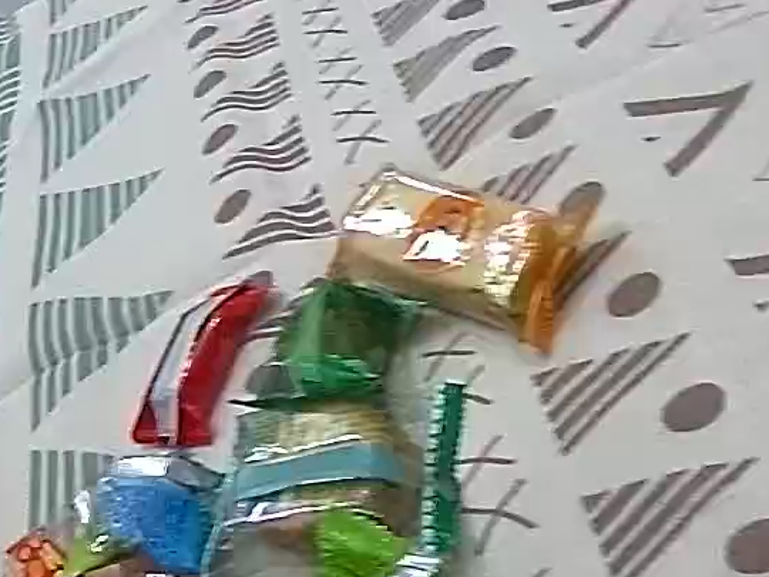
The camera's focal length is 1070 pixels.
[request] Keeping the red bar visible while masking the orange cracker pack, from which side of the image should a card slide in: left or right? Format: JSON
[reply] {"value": "right"}
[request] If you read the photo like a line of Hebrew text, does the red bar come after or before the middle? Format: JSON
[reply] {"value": "after"}
